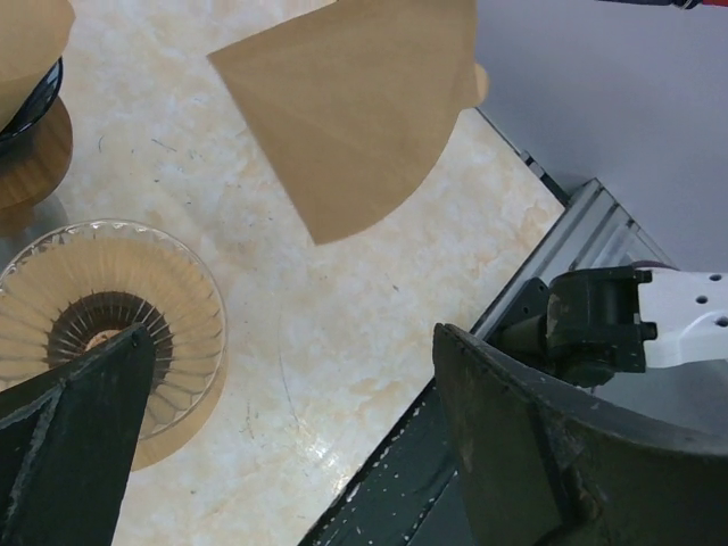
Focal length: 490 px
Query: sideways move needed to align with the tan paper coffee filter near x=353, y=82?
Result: The lateral shift required before the jaws line up with the tan paper coffee filter near x=353, y=82 is 26 millimeters right.
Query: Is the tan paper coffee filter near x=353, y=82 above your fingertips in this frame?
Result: Yes.
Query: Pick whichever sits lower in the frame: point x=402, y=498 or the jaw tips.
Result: Point x=402, y=498 is lower in the frame.
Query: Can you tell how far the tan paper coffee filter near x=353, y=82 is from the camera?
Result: The z-distance from the camera to the tan paper coffee filter near x=353, y=82 is 209 millimeters.
